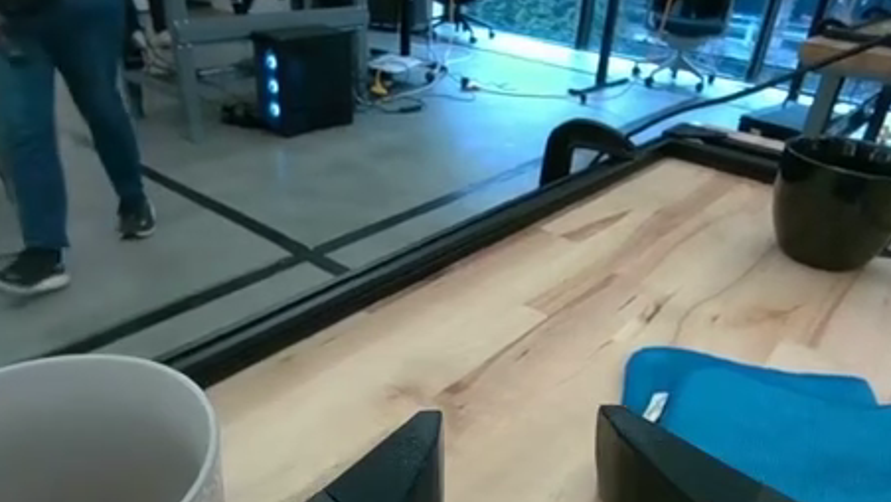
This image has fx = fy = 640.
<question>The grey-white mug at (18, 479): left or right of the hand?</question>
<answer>It's left for the grey-white mug at (18, 479).</answer>
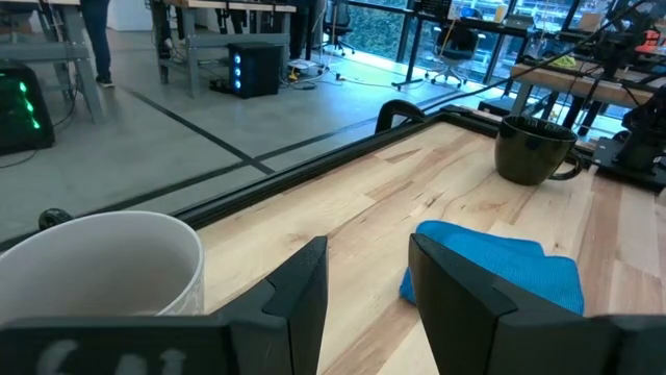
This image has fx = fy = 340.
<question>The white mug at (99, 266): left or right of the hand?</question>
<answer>It's left for the white mug at (99, 266).</answer>
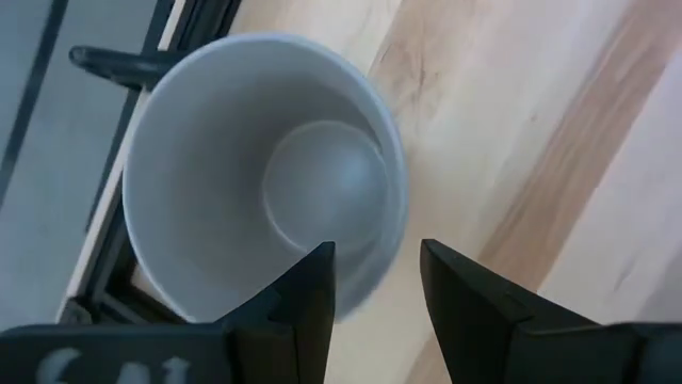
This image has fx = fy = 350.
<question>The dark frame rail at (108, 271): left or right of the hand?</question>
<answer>It's left for the dark frame rail at (108, 271).</answer>
